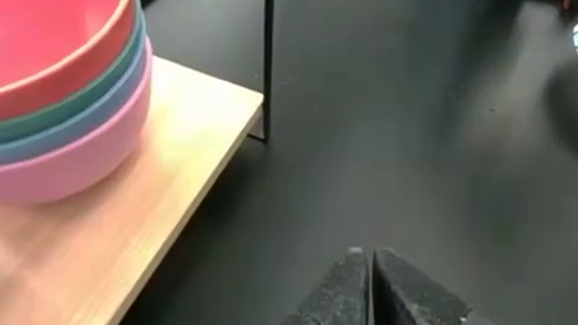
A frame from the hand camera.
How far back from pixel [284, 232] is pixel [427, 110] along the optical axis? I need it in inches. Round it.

3 in behind.

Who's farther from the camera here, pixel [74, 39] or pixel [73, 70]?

That's pixel [74, 39].

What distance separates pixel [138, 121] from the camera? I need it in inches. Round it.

Its depth is about 11 in.

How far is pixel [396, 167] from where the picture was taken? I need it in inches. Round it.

About 16 in.

